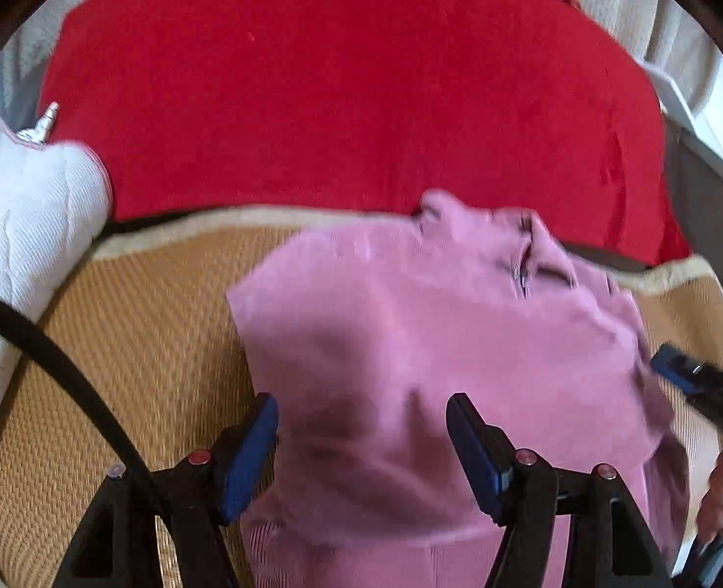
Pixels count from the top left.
The range from the camera to pixel (471,443) is 3.6 inches.
From the viewpoint of this photo, pixel (486,445) is 3.3 inches away.
Measured point to point, pixel (193,193) and pixel (471,443) are 15.1 inches apart.
